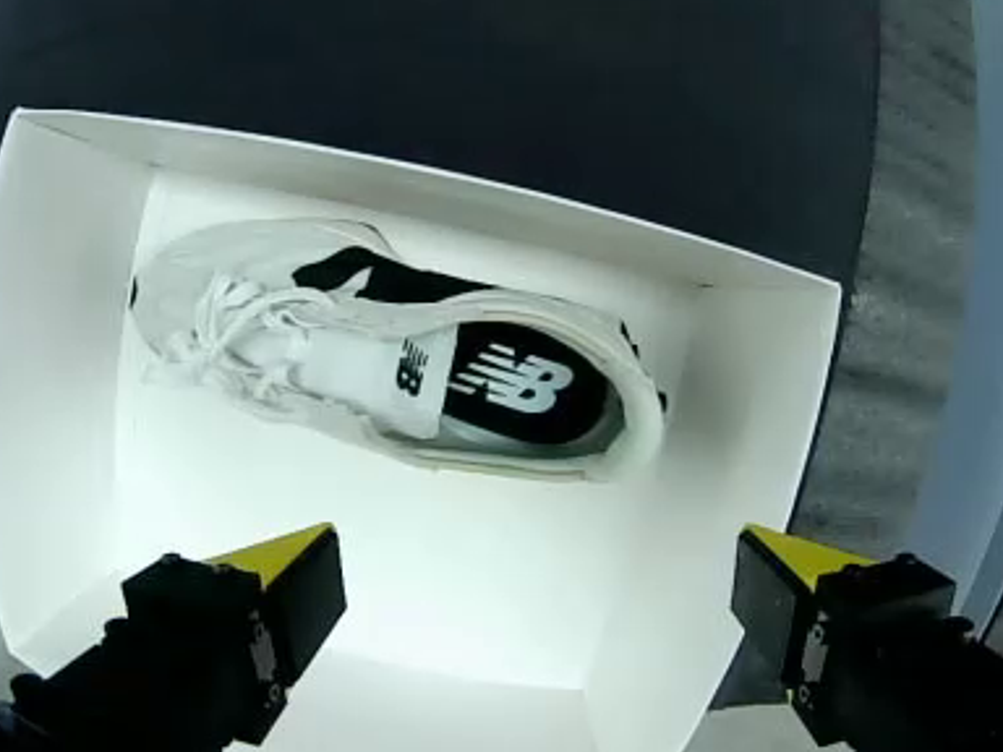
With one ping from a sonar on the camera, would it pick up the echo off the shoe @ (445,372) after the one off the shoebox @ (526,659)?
no

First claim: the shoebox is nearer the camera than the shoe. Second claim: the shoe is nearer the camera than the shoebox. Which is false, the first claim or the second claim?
the first claim

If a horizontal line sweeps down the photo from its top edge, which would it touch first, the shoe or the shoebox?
the shoe

